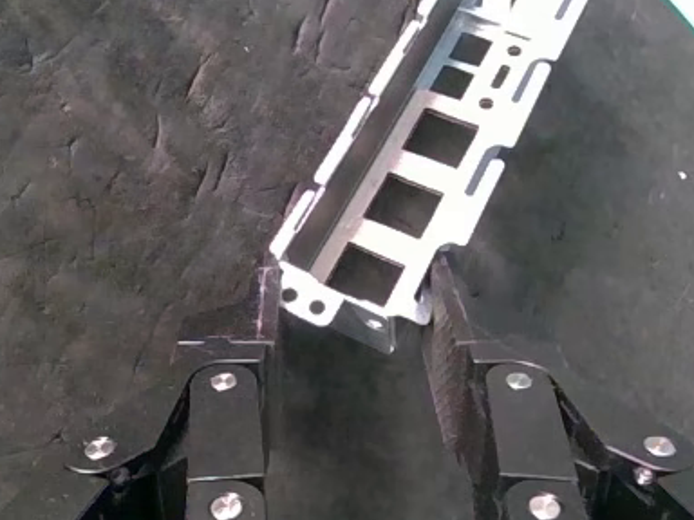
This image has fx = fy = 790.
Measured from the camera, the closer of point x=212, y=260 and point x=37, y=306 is point x=37, y=306.
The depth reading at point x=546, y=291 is 22.6 centimetres.
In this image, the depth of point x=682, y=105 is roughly 27.0 centimetres.
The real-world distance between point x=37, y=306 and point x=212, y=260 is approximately 3.8 centimetres.
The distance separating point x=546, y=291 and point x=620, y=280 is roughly 3.2 centimetres.
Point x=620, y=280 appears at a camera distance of 24.4 centimetres.
